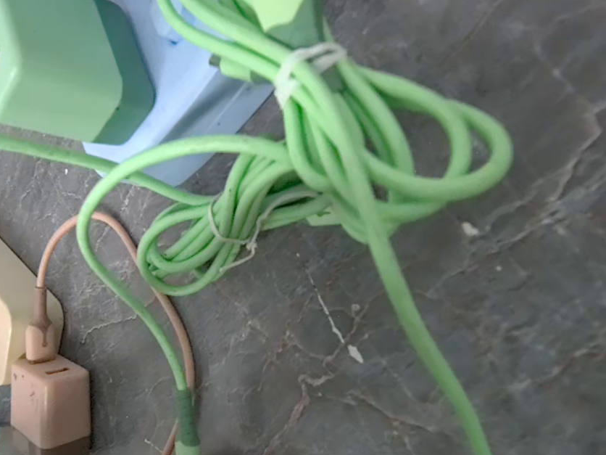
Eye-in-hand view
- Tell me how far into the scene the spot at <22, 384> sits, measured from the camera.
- I'd estimate 22.7 centimeters.
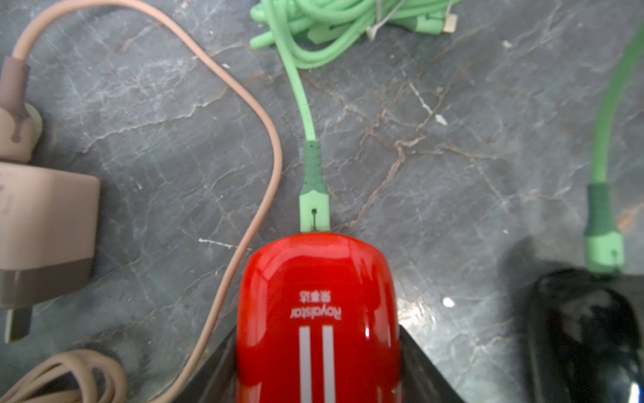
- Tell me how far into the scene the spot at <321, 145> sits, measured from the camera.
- I'd estimate 10.4 centimeters.
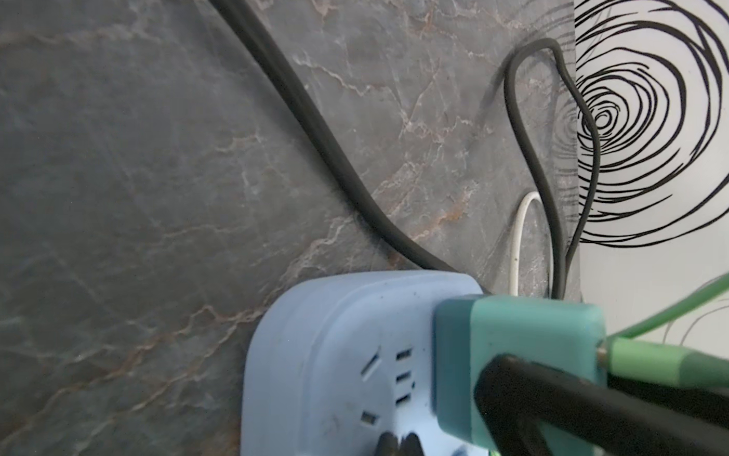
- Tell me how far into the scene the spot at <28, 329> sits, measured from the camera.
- I'd estimate 7.2 centimeters.
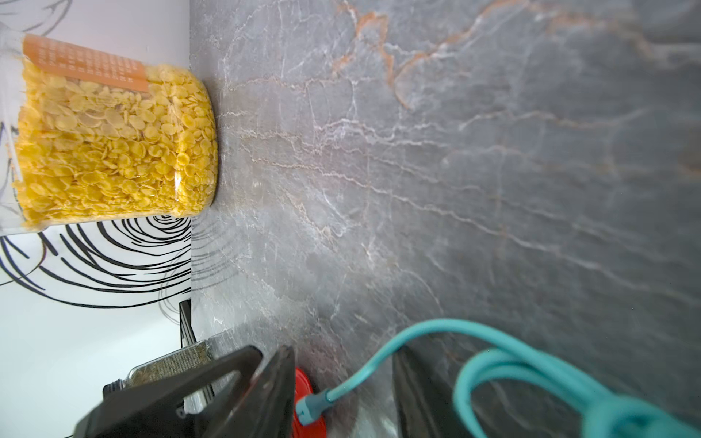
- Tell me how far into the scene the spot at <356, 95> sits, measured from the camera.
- I'd estimate 10.0 centimeters.
